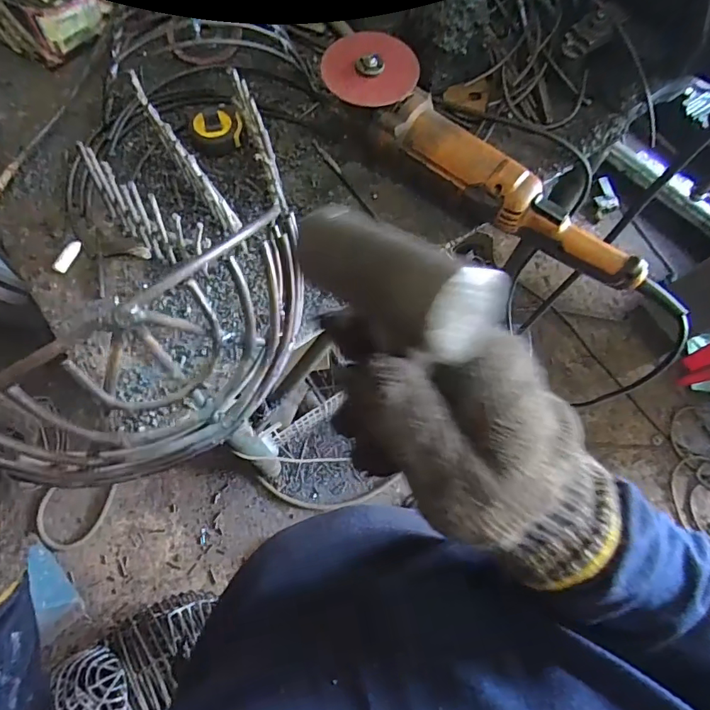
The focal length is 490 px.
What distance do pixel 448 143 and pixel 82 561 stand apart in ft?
4.298

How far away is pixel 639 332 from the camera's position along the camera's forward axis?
137.7cm

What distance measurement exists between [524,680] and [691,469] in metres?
1.385

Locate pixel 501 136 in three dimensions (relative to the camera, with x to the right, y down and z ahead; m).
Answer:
(0.176, -0.263, 0.584)

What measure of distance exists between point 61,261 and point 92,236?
43mm

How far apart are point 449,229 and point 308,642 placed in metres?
0.421

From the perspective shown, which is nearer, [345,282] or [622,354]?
[345,282]

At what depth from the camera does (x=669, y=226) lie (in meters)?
1.493

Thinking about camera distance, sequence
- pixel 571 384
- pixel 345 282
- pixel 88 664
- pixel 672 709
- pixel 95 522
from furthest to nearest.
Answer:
pixel 571 384, pixel 95 522, pixel 88 664, pixel 672 709, pixel 345 282

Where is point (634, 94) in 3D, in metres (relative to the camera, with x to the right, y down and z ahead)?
(0.330, -0.307, 0.573)

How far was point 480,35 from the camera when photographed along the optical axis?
55.8cm

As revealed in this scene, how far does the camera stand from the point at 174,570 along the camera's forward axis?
4.043 ft

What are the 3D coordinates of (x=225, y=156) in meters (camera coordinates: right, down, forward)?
(-0.150, -0.231, 0.564)

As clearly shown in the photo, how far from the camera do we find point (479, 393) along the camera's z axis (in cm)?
18.7

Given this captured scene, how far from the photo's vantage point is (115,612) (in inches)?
46.99

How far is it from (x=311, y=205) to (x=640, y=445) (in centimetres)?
123.6

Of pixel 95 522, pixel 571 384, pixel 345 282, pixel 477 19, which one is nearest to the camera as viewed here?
pixel 345 282

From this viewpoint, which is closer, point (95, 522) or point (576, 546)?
point (576, 546)

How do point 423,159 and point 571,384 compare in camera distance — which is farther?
point 571,384

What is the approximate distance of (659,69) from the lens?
1.831 feet

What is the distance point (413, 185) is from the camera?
22.03 inches

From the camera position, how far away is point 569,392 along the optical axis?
1.403 meters

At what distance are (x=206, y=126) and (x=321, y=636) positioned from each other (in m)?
0.514
